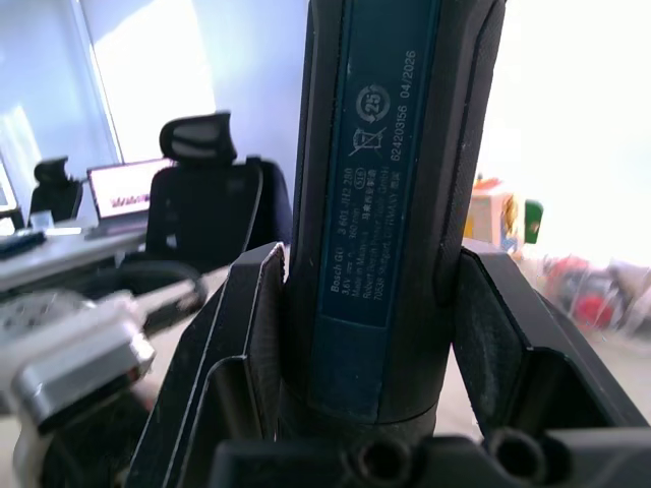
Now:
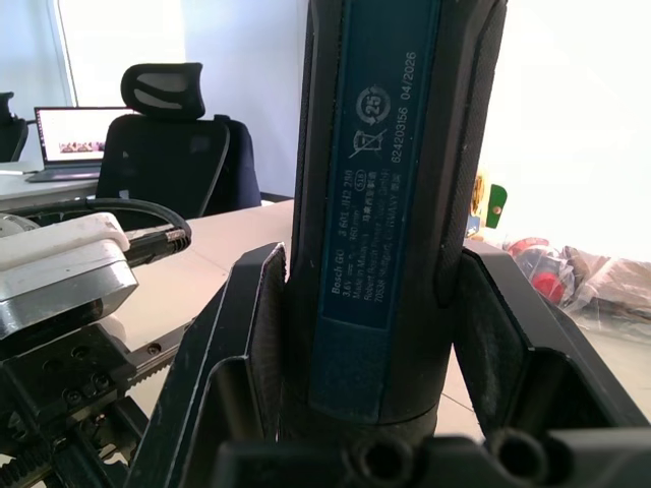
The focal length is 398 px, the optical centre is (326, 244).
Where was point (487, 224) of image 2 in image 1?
[526, 242]
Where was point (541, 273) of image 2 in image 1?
[586, 295]
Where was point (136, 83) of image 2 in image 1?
[173, 137]
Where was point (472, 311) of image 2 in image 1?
on the gripper
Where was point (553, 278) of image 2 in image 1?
[599, 300]
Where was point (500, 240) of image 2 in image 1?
[540, 259]
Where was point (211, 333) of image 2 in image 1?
on the gripper
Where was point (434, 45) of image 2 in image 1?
on the gripper
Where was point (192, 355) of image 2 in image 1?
on the gripper
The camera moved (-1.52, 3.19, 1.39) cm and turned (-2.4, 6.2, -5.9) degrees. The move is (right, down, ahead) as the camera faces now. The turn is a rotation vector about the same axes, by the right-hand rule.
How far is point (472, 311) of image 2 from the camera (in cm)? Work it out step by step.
Same point in image 1: it moves with the camera, so can't triangulate
Estimated depth: about 7.6 cm
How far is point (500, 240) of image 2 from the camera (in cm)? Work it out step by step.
Same point in image 1: (540, 259)
Lens distortion: small
With the camera's turn undone = (540, 259) rotated by (2.4, -6.2, 5.9) degrees = (485, 261)
Parallax in y = 261 - 240 = 21 px
Pixels from centre = 261 - 244 = 17 px
Depth = (focal length * move down - pixels from centre * move ahead) / parallax = (398 * 3.19 - 17 * 1.39) / 21 = (1269.62 - 23.63) / 21 = 1245.99 / 21 = 59.3 cm
